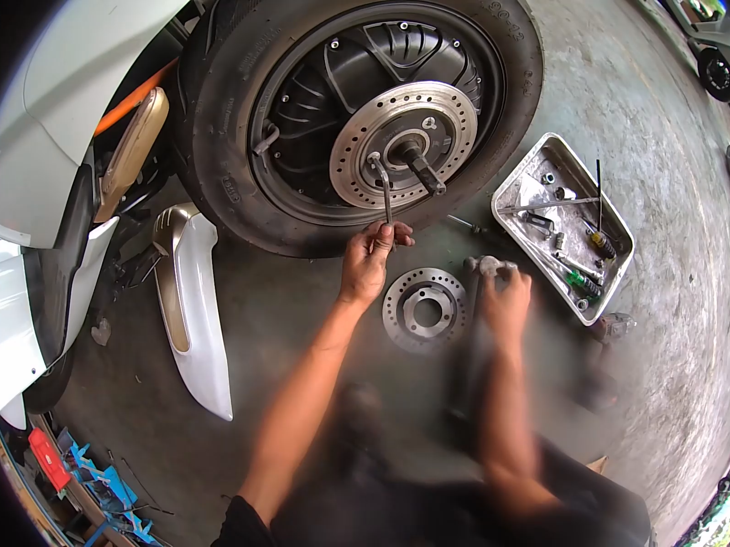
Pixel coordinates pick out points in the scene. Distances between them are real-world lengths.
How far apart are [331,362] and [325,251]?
0.166 metres

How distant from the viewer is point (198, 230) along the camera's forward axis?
513 millimetres

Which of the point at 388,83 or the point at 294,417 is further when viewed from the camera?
the point at 294,417

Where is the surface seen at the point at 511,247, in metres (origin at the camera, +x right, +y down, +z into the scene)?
(0.297, -0.055, 0.516)

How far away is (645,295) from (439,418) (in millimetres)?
714

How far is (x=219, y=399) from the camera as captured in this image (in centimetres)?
55.3

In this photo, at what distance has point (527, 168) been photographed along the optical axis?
0.516 metres

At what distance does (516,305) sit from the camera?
38.4cm

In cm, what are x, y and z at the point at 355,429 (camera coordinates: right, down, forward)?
(-2.4, 29.7, 47.9)

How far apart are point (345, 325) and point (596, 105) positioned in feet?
2.956

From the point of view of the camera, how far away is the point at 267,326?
1.835 feet

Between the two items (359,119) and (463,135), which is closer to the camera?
(359,119)

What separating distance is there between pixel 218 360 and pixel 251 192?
0.430 metres

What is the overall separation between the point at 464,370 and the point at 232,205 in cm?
52.8

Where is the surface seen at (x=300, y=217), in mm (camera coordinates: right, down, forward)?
(-86, -74, 358)

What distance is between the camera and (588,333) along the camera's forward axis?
20.16 inches

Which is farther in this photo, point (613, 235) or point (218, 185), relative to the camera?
point (613, 235)

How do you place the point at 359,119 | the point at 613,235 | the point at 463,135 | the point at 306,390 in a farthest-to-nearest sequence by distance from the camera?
the point at 613,235 > the point at 306,390 > the point at 463,135 > the point at 359,119

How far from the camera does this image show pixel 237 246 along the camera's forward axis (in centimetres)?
55.4

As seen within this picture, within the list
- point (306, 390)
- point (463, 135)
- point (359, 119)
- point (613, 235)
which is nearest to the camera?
point (359, 119)

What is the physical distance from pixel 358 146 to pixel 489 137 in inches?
8.80

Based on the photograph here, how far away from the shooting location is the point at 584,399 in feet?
1.715

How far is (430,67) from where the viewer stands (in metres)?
0.227
